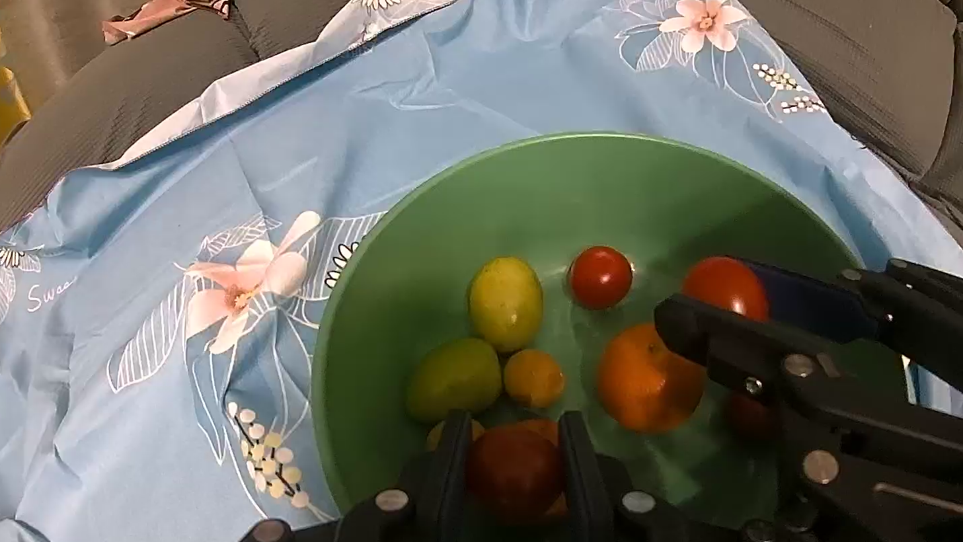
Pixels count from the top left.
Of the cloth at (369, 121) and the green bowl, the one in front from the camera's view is the green bowl.
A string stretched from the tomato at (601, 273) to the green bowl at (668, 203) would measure 5.0 centimetres.
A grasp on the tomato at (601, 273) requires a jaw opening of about 3.2 centimetres.
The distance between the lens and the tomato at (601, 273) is 19.7 centimetres.
